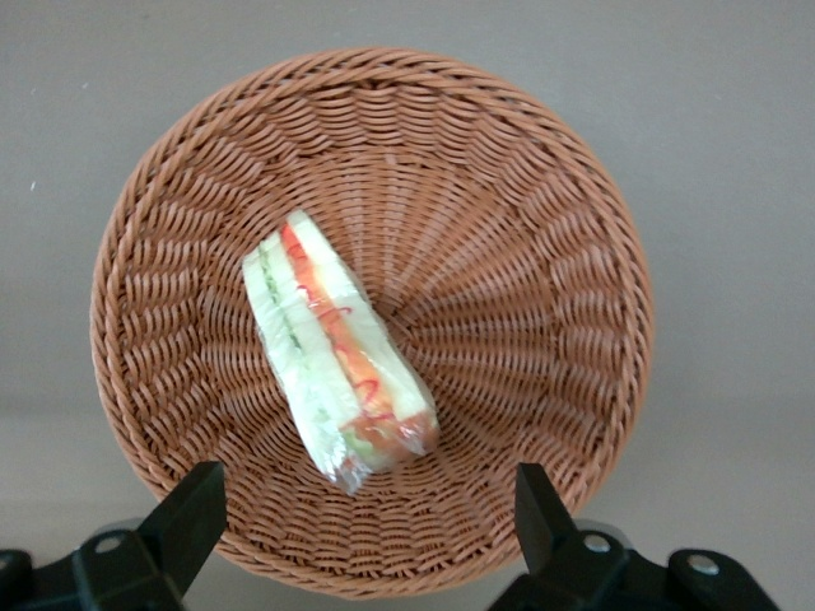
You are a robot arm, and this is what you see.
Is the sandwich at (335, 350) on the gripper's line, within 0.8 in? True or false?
false

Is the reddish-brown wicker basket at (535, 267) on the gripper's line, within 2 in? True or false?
false

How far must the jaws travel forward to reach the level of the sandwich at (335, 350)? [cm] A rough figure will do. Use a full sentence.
The fingertips would come level with the sandwich at (335, 350) after a forward move of 5 cm.

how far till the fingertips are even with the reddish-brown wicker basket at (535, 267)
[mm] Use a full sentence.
The along-axis distance from the fingertips to the reddish-brown wicker basket at (535, 267) works out to 136 mm.

